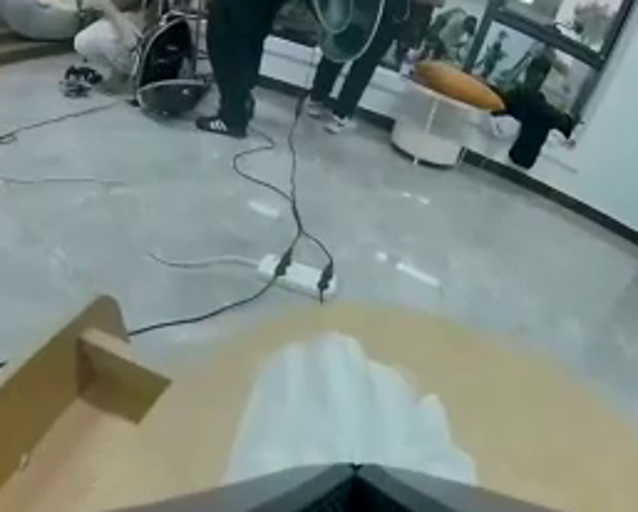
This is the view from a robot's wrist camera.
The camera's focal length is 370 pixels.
Checking: how far is the spot at pixel [259, 162] from my camera right now in m? Digits only.
1.7
Quick one: depth of the spot at pixel [28, 272] in m? Digits only.
0.9
I'm trying to figure out if the spot at pixel [336, 232] or the spot at pixel [611, 1] is closer to the camera. Which?
spot at pixel [336, 232]
Where along the depth axis is the spot at pixel [475, 195], counting from the camera in m? Digits only.
2.0
quick q: the spot at pixel [395, 214] under 4 m from the cam? Return a boolean.
true
Tell me the distance from the camera to the spot at pixel [435, 232]. Report lengths in m. Digits only.
1.5
What's the as-the-crow-flies distance from the spot at pixel [28, 272] to the spot at pixel [611, 1] in m? Digits only.
3.4
